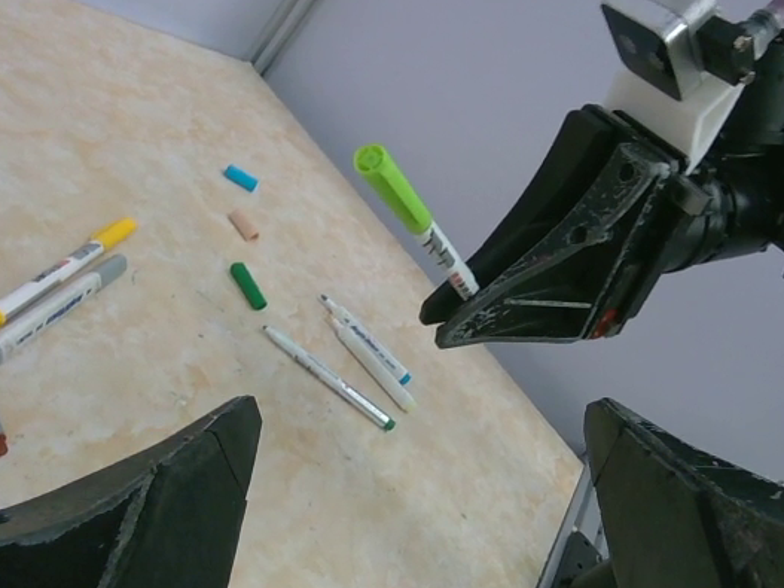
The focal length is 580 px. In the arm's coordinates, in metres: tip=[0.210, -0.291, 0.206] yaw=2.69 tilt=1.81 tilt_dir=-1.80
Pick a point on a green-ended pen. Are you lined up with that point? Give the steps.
Green-ended pen: pixel (374, 164)
Where the gripper would land, going straight down: below the image
Gap right in the image: about -0.040 m
Gap up in the image: about 0.085 m
Image right, in the arm's axes = (cos(yaw), sin(yaw)) = (cos(2.69), sin(2.69)) = (-0.900, 0.436)
Image up, in the arm's axes = (-sin(yaw), cos(yaw)) = (-0.436, -0.900)
Move = gap right * image right + gap up * image up = -0.040 * (-0.900, 0.436) + 0.085 * (-0.436, -0.900) = (-0.001, -0.094) m
Target = tip + move = (0.210, -0.291) + (-0.001, -0.094) = (0.209, -0.385) m
Distance to move = sqrt((-0.001)^2 + (-0.094)^2) = 0.094 m
Lined up (within 0.02 m)? 0.094 >= 0.02, so no
